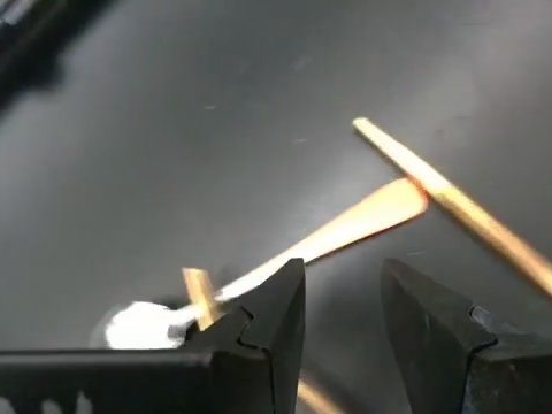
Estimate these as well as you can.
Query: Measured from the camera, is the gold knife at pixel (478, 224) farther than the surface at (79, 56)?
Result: nope
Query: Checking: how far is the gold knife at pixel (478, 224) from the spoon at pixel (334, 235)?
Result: ~5.8 cm
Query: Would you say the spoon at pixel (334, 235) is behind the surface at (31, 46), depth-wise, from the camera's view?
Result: nope
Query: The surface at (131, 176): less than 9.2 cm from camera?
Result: nope
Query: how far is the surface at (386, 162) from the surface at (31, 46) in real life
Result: About 19.9 cm.
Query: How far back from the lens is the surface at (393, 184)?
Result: Close to 15.4 cm.
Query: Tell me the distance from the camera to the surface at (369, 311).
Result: Maybe 14.7 cm.
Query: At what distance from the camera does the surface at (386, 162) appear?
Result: Approximately 15.8 cm.
